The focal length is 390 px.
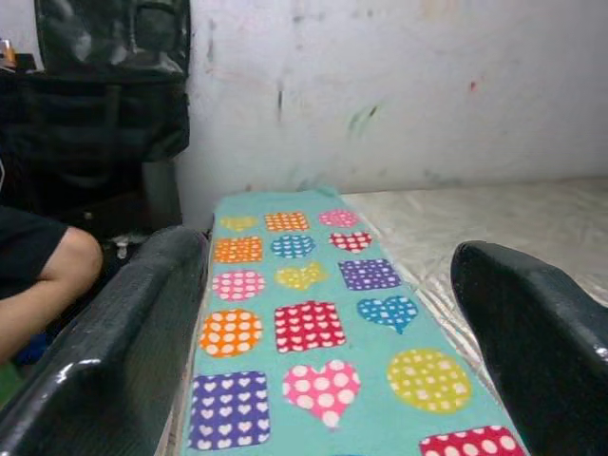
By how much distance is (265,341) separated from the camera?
27.43 inches

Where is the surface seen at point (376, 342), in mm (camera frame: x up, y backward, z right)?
(-210, -694, 122)

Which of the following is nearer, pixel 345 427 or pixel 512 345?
pixel 512 345

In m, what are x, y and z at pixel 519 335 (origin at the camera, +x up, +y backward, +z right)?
(-0.021, -0.074, 0.040)

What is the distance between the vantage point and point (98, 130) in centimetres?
91.6

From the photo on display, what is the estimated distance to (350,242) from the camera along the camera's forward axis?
1.06m

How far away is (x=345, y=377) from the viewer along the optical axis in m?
0.62

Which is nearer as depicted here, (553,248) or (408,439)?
(408,439)

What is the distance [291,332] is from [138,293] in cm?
68.2

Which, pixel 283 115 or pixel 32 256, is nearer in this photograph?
pixel 32 256

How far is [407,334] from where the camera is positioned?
0.71m

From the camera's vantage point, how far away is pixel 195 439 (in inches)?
20.17

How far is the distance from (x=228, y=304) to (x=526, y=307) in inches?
30.28

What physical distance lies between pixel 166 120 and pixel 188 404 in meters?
0.69

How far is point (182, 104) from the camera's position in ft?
3.40

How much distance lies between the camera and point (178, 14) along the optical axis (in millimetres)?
1180

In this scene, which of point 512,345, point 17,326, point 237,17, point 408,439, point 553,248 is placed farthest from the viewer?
point 237,17

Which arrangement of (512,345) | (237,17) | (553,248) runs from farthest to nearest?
(237,17)
(553,248)
(512,345)

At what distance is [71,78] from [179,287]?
1.03m

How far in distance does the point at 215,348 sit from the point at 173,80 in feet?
2.27

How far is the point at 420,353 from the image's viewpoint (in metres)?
0.67

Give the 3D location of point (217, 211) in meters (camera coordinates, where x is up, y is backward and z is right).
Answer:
(0.046, -1.242, -0.295)

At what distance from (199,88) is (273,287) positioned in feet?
2.57
